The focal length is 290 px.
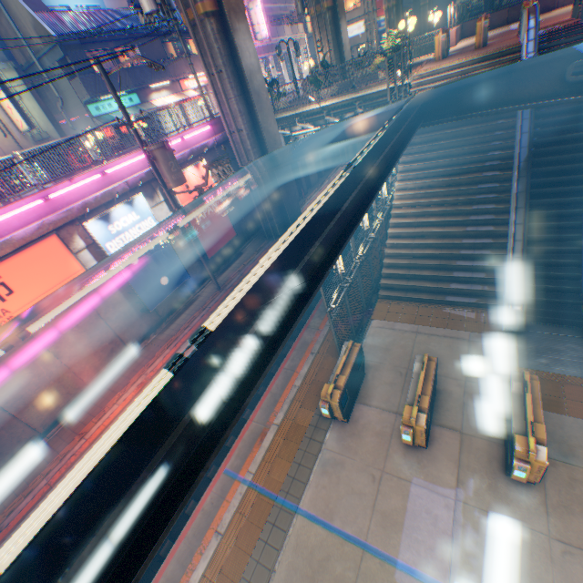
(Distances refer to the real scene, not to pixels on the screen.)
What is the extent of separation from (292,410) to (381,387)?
8.86ft

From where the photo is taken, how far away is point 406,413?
6.42 m

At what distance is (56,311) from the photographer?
3277mm

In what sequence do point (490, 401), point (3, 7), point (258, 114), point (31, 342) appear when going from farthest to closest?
point (3, 7), point (258, 114), point (31, 342), point (490, 401)

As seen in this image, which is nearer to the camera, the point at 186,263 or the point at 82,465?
the point at 82,465

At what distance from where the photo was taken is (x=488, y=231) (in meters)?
10.1

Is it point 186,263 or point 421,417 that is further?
point 186,263

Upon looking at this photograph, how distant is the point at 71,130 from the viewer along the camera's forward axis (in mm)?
22391

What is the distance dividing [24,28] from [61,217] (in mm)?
18043

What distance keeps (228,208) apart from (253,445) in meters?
13.4

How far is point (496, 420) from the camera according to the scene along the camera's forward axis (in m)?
7.02

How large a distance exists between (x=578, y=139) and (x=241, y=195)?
15.5 m

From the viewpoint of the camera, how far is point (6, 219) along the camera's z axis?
31.2ft

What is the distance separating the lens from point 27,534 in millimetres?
888

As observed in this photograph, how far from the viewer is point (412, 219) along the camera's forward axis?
11.5 metres

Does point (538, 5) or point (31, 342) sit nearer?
point (31, 342)

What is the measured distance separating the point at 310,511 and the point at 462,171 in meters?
12.2

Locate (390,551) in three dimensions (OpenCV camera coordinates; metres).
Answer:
(1.94, 5.12, 5.73)

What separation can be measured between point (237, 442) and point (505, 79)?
31.3 feet

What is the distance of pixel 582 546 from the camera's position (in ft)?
16.7

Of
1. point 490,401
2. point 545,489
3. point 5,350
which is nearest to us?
point 5,350

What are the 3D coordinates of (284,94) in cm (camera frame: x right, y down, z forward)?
(-42, -1219, 1802)

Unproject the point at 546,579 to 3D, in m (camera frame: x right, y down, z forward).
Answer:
(4.30, 4.87, 4.93)
